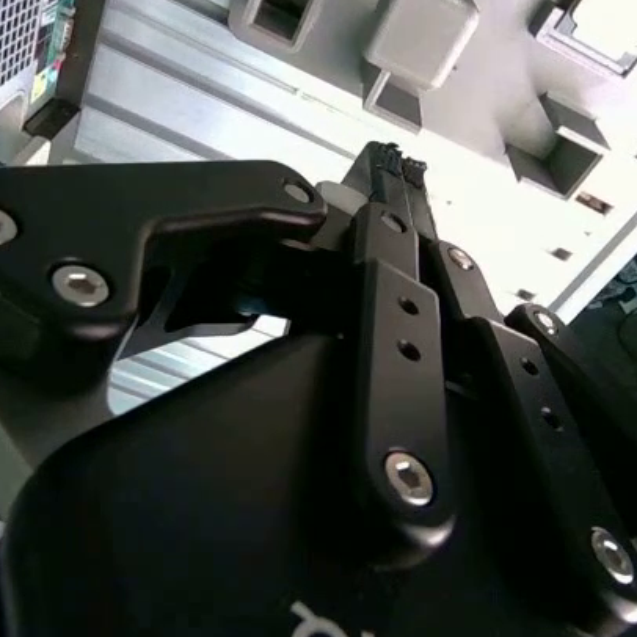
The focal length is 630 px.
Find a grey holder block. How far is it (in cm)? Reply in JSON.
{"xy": [581, 148], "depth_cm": 33.6}
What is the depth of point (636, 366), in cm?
157.7
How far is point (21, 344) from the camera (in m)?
0.071
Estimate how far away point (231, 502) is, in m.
0.066
